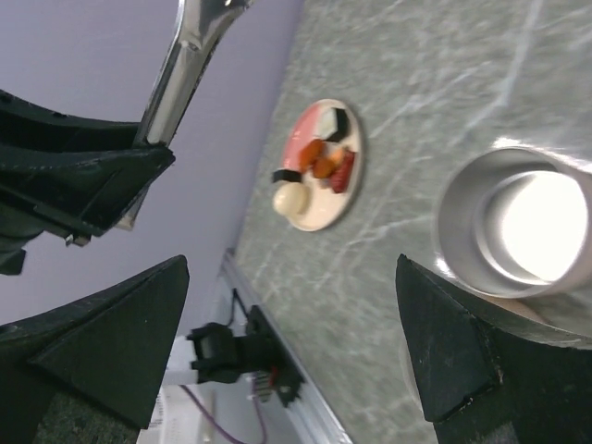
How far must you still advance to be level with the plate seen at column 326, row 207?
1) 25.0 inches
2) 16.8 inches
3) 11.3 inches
3)
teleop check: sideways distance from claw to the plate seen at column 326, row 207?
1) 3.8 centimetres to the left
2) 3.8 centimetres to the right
2)
